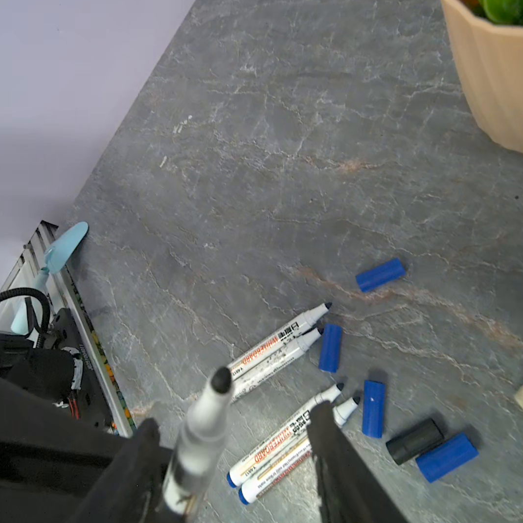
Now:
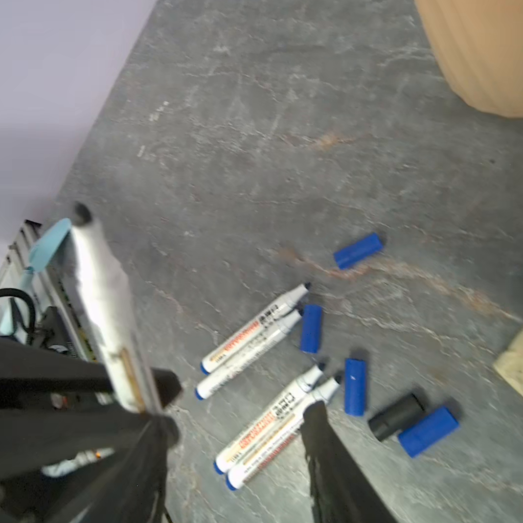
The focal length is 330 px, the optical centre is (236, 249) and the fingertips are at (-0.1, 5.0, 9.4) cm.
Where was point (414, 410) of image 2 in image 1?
[433, 436]
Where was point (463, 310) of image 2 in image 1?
[484, 340]
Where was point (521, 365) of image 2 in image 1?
out of view
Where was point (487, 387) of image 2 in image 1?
[507, 418]
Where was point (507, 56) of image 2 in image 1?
out of view
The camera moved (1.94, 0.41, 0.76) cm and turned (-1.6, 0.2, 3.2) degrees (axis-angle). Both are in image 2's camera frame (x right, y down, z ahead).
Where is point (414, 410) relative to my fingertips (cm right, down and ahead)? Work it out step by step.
Same point in image 1: (433, 436)
Lens distortion: small
Without the rotation = (433, 436) rotated by (1.6, -0.2, -3.2) degrees = (438, 413)
Disparity in x = 438 - 414 = 24 px
Pixels from centre = 438 - 236 = 202 px
Depth = (focal length × move right - pixels from centre × move ahead) / disparity = (330 × 1.94 - 202 × 0.76) / 24 = (640.2 - 153.52) / 24 = 486.68 / 24 = 20.3 cm
Right of the camera ≈ 11.0 cm
Down from the camera ≈ 9.3 cm
From the fingertips = (right, down, depth) - fingertips = (11.0, 9.3, 20.3) - (-0.1, 5.0, 9.4) = (11.1, 4.3, 10.9) cm
If I closed now, would that point be between the fingertips? no
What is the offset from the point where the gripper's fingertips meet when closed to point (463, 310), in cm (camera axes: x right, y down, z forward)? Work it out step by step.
Same point in image 1: (484, 340)
Lens distortion: small
Without the rotation = (484, 340) rotated by (1.6, -0.2, -3.2) degrees = (485, 316)
Disparity in x = 485 - 463 = 22 px
Pixels from centre = 485 - 236 = 249 px
Depth = (focal length × move right - pixels from centre × move ahead) / disparity = (330 × 1.94 - 249 × 0.76) / 22 = (640.2 - 189.24) / 22 = 450.96 / 22 = 20.5 cm
Right of the camera ≈ 14.1 cm
Down from the camera ≈ 3.6 cm
From the fingertips = (right, down, depth) - fingertips = (14.1, 3.6, 20.5) - (-0.1, 5.0, 9.4) = (14.2, -1.4, 11.1) cm
If I closed now, would that point be between the fingertips? no
